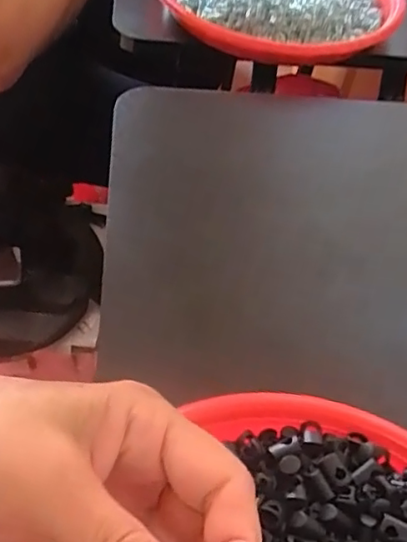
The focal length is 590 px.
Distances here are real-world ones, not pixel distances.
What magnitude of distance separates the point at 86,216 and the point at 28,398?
2.014 ft

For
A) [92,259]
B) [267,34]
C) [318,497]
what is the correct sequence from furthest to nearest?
[92,259] → [267,34] → [318,497]

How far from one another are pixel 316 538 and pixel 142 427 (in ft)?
0.391

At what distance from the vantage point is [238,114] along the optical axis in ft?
1.599

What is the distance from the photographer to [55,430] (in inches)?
7.03

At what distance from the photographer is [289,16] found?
1.772ft

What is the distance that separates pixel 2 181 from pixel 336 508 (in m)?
0.624

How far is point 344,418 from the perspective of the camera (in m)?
0.297

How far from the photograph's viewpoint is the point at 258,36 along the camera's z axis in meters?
0.531

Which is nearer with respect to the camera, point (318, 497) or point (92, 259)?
point (318, 497)

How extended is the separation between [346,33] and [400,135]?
0.122 meters

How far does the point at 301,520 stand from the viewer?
259mm

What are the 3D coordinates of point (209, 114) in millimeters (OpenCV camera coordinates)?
(5, -126, 487)

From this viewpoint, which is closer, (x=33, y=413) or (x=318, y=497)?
(x=33, y=413)

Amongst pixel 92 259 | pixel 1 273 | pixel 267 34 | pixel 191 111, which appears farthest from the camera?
pixel 92 259

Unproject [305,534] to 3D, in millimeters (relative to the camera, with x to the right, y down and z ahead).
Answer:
(45, 116, 259)

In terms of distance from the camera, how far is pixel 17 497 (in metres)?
0.168

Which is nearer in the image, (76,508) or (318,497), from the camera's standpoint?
(76,508)

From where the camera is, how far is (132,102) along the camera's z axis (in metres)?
0.487

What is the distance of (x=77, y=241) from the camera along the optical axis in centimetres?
76.5

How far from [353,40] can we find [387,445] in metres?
0.378

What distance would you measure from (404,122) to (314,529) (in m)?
0.364

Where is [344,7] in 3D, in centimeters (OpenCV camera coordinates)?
(13.4, -25.2, 58.7)
